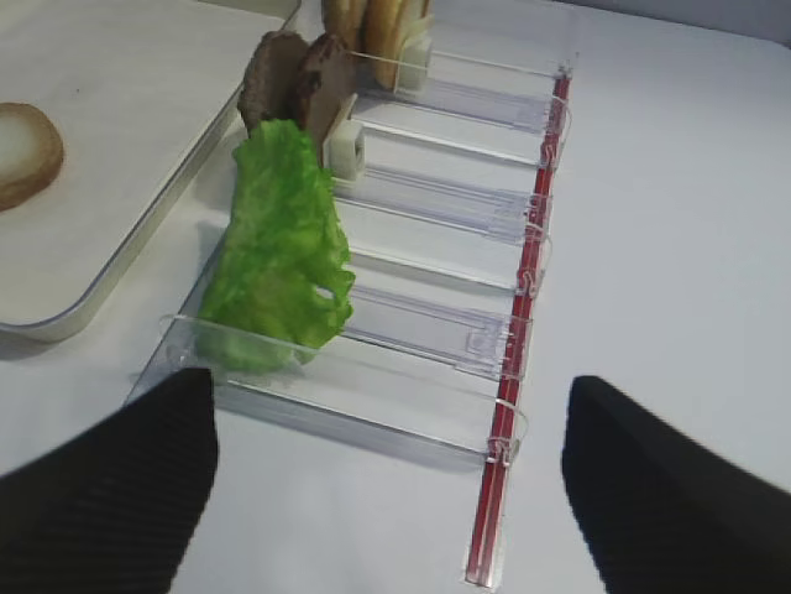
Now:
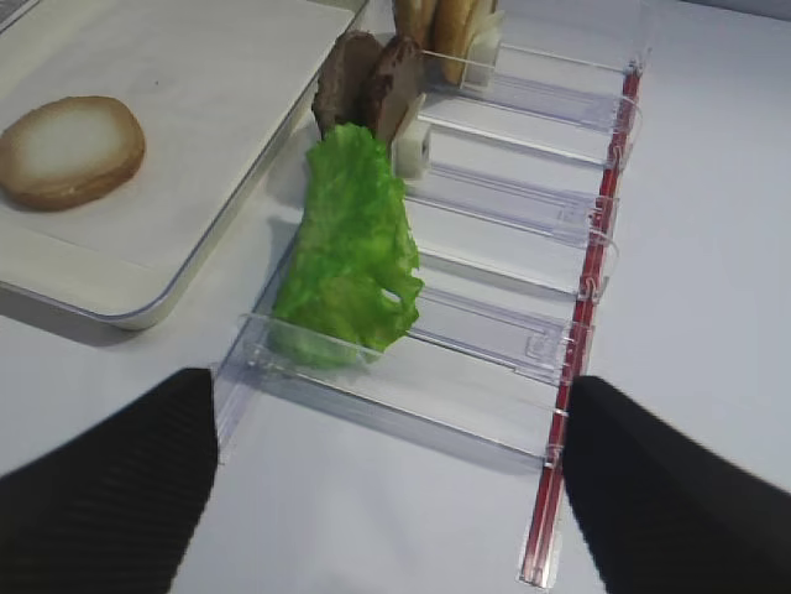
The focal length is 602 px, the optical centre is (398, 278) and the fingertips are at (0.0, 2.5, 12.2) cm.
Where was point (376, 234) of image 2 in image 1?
[304, 227]
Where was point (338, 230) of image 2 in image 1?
[264, 226]
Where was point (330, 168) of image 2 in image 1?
[257, 165]
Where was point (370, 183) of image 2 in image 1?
[295, 174]
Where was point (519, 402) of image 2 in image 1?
[460, 399]
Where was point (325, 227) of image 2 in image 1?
[252, 223]
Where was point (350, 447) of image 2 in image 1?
[286, 451]
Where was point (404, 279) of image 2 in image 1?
[336, 272]
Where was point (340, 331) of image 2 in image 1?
[271, 330]
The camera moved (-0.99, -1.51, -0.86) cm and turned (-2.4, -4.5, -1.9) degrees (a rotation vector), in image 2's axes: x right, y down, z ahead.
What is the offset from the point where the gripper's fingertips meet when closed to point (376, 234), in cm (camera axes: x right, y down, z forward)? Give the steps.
Match in image 1: (304, 227)
Lens distortion: small
Corrected for the turn = (304, 227) rotated by (2.4, 4.5, 1.9) degrees = (354, 200)
Shift in y = 200 - 234 = -34 px
Pixels from centre = 200 - 278 = -78 px
Depth = (focal length * move down - pixels from centre * move ahead) / shift = (602 * (-1.51) - (-78) * (-0.86)) / (-34) = (-909.02 - 67.08) / (-34) = -976.1 / (-34) = 28.7 cm
Right of the camera = (x - centre x) * depth / focal length = (376 - 398) * 28.7 / 602 = -1.0 cm
Down from the camera = (y - centre y) * depth / focal length = (234 - 278) * 28.7 / 602 = -2.1 cm
Offset = (right, down, depth) - fingertips = (-1.0, -2.1, 28.7) - (0.0, 2.5, 12.2) = (-1.0, -4.6, 16.5) cm
Between the fingers? no
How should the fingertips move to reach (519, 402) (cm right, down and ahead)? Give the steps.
Match in image 1: (460, 399)
Lens distortion: small
Corrected for the turn = (460, 399) rotated by (2.4, 4.5, 1.9) degrees = (504, 377)
Shift in y = 377 - 402 = -25 px
Pixels from centre = 377 - 278 = 99 px
Depth = (focal length * move down - pixels from centre * move ahead) / shift = (602 * (-1.51) - 99 * (-0.86)) / (-25) = (-909.02 - (-85.14)) / (-25) = -823.88 / (-25) = 33.0 cm
Right of the camera = (x - centre x) * depth / focal length = (519 - 398) * 33.0 / 602 = 6.6 cm
Down from the camera = (y - centre y) * depth / focal length = (402 - 278) * 33.0 / 602 = 6.8 cm
Offset = (right, down, depth) - fingertips = (6.6, 6.8, 33.0) - (0.0, 2.5, 12.2) = (6.6, 4.3, 20.8) cm
Between the fingers? no
